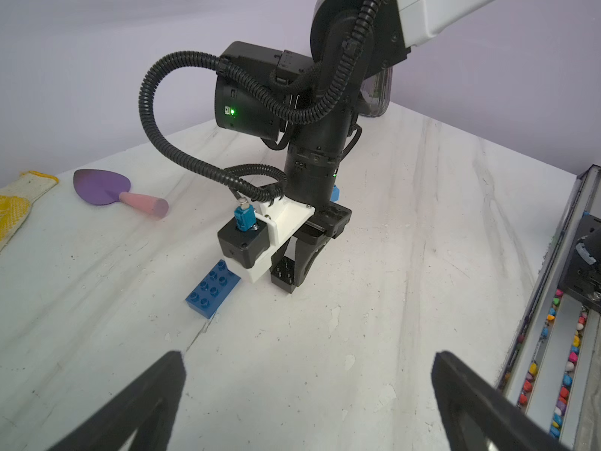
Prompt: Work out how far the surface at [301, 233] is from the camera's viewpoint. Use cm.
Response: About 27.8 cm from the camera.

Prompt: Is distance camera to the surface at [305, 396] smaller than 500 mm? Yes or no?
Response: yes

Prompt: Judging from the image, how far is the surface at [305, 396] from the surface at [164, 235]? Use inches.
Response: Around 11.7 in.

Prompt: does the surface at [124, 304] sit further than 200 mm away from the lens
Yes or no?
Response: yes

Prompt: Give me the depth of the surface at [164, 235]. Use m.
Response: It's about 0.403 m away.

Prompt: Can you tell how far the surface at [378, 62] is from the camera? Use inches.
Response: It's about 7.6 in away.

